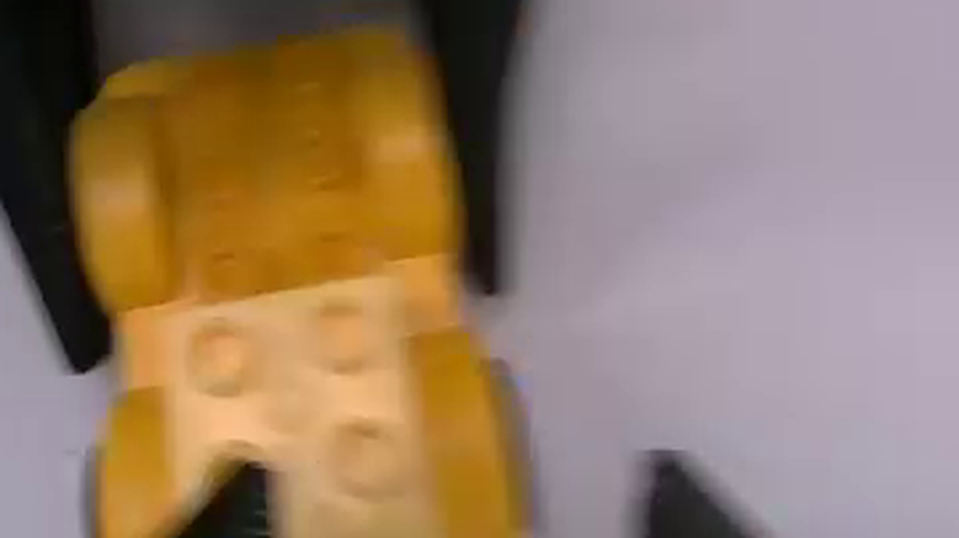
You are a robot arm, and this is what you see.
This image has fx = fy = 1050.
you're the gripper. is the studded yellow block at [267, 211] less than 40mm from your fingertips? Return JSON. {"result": false}
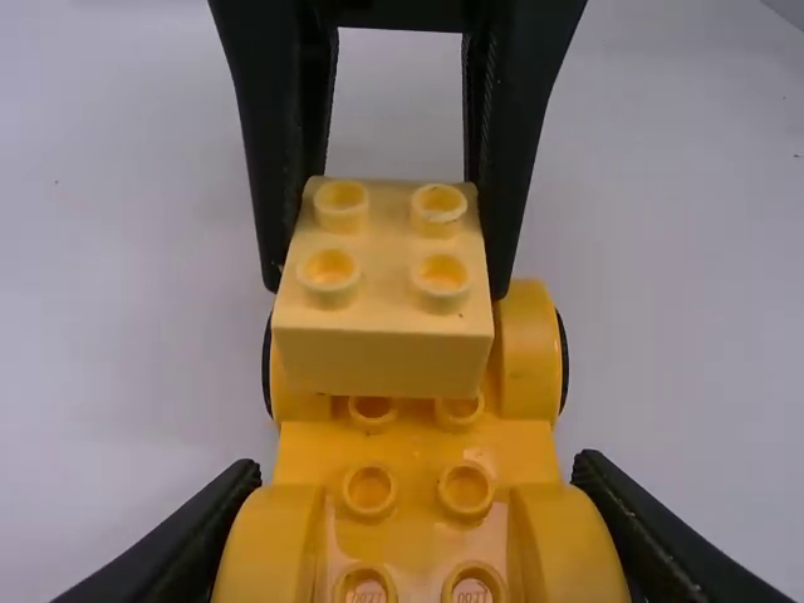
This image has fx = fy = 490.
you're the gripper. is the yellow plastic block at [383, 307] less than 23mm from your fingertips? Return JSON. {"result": false}
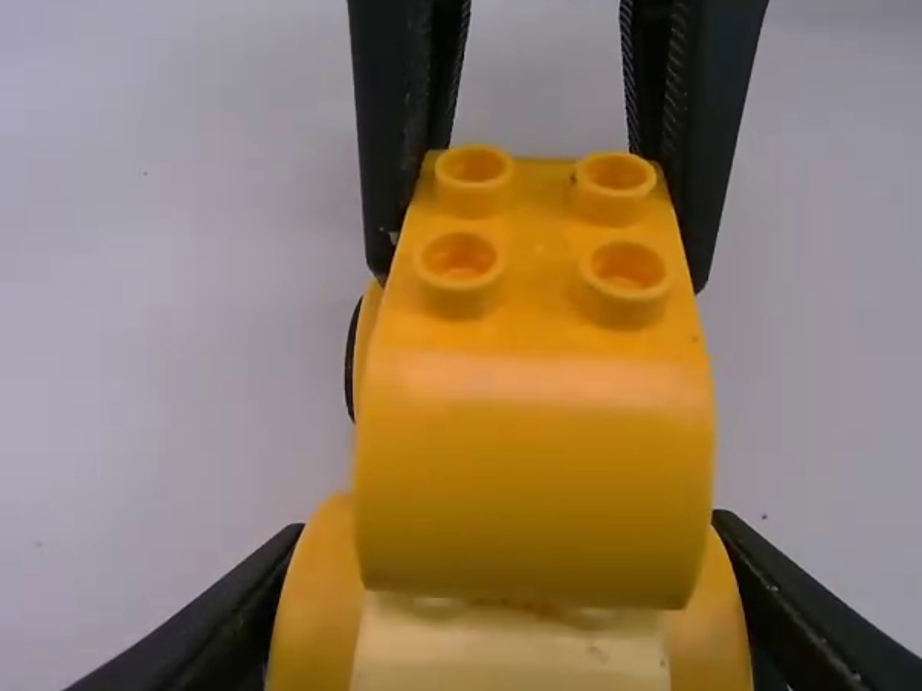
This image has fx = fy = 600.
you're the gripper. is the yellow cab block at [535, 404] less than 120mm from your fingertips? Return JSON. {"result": true}
